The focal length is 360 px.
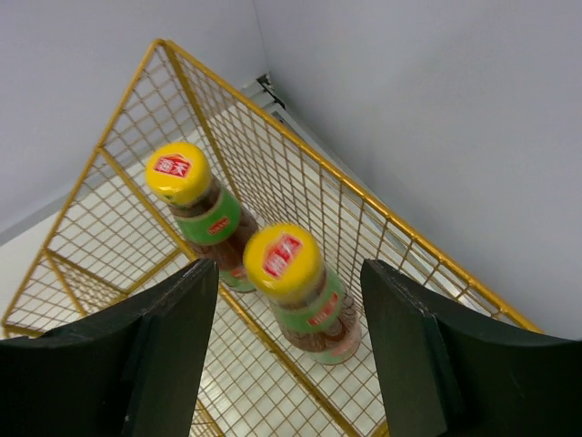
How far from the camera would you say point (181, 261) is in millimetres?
388

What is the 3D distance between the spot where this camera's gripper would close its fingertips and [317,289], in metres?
0.019

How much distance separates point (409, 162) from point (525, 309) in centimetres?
18.1

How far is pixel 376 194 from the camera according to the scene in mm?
465

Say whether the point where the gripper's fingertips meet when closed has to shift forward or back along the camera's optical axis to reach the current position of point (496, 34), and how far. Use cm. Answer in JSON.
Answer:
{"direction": "forward", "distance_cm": 6.6}

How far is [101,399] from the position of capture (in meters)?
0.062

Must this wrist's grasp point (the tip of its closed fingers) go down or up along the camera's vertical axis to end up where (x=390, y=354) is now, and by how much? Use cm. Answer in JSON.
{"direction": "down", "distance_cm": 2.0}

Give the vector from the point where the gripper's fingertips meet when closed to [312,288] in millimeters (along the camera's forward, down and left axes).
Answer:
(4, 9, -10)

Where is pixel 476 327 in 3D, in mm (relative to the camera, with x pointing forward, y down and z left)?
(75, 23, -40)

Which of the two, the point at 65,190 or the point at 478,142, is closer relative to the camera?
the point at 478,142

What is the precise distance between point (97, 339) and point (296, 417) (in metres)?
0.297

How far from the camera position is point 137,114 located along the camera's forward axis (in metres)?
0.476

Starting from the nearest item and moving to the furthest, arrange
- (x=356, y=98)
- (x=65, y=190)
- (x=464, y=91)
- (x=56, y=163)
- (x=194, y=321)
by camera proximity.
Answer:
(x=194, y=321) < (x=464, y=91) < (x=356, y=98) < (x=56, y=163) < (x=65, y=190)

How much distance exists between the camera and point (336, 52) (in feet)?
1.206

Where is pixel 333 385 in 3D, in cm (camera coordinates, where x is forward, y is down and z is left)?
(32.2, 15.2, -4.1)

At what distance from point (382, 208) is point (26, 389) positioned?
0.126 meters

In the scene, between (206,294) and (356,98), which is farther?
(356,98)

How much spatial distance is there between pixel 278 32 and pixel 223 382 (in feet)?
1.342

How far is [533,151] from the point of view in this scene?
9.47 inches

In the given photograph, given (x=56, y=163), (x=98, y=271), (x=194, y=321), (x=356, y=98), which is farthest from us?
(x=56, y=163)

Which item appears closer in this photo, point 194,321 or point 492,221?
point 194,321

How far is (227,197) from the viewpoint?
22.1 cm

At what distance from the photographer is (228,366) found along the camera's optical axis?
34.7 cm

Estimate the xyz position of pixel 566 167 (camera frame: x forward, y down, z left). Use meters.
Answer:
(0.227, -0.031, -0.179)

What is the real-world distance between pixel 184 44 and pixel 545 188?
0.419 metres

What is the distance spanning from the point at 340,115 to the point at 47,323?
41.1 centimetres

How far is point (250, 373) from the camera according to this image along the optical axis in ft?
1.110
